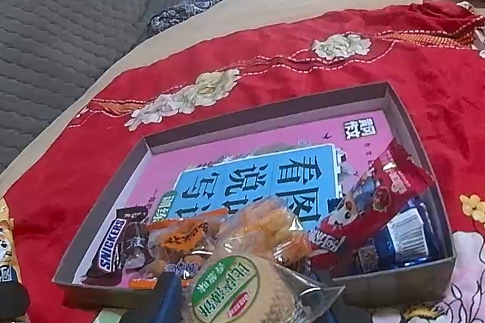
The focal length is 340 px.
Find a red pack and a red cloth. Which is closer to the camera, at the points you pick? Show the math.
Red pack: at (392, 178), depth ≈ 15.6 cm
Red cloth: at (480, 109), depth ≈ 26.7 cm
Comparison: 15.6 < 26.7
Closer to the camera: red pack
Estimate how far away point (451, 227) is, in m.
0.197
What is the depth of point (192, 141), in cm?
39.7
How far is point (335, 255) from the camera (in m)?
0.183
